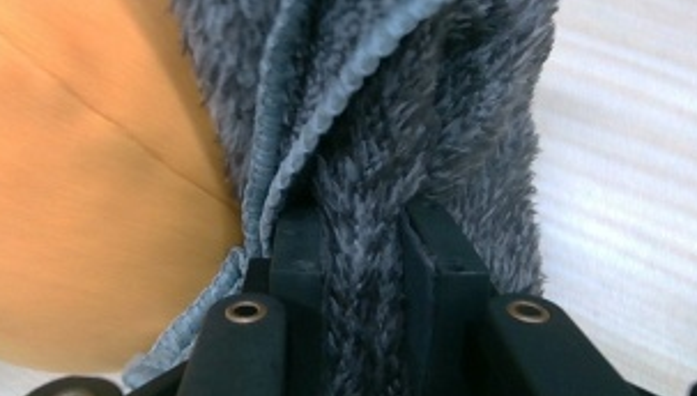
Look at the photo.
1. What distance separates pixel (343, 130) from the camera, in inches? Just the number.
3.4
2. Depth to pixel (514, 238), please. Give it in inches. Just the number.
4.6
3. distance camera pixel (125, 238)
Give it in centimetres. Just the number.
9.6
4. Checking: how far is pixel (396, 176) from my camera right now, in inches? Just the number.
3.5
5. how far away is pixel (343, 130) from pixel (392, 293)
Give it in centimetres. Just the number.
2.9
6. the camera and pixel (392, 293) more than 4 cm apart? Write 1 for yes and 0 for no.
1
